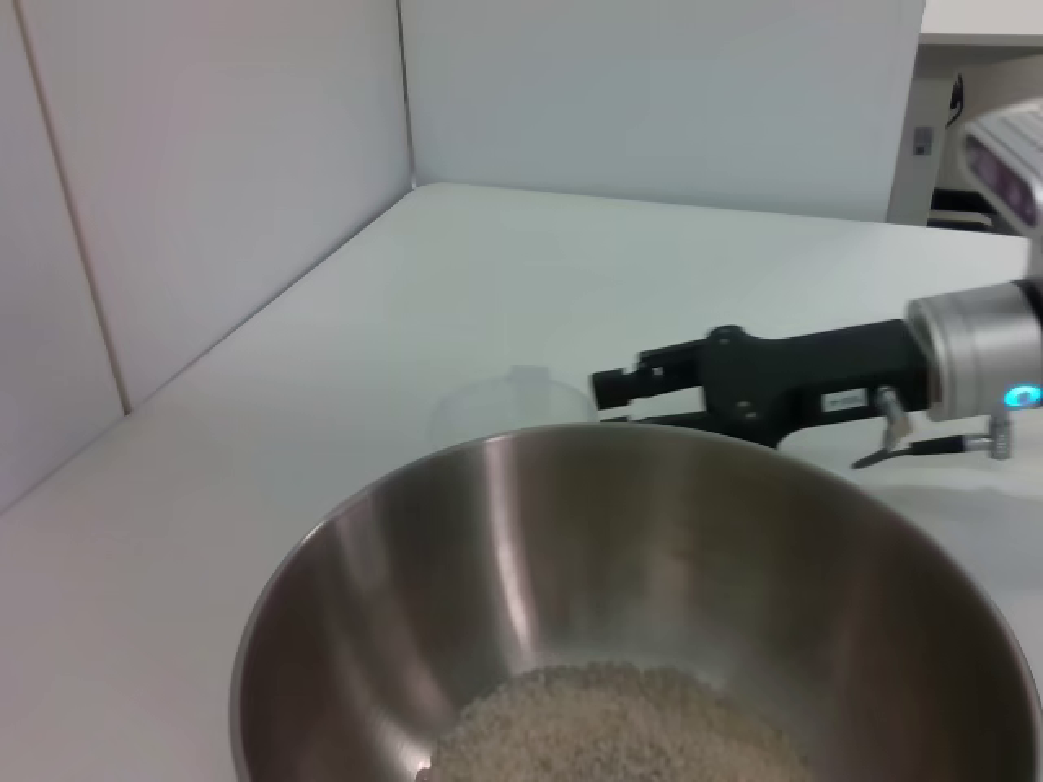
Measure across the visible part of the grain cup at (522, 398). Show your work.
True size ≈ 8.6 cm
Edges: (432, 415), (577, 389)
Apparent size = √((577 - 432)² + (415 - 389)²) = 147 px
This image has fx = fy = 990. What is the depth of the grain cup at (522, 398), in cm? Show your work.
Depth = focal length × true size / apparent size = 990 × 8.6 / 147 = 57.9 cm
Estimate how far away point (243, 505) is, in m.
0.50
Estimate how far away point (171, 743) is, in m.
0.38
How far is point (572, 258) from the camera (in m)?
0.74
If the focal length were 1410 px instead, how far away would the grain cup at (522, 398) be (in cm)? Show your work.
Depth = focal length × true size / apparent size = 1410 × 8.6 / 147 = 82.5 cm
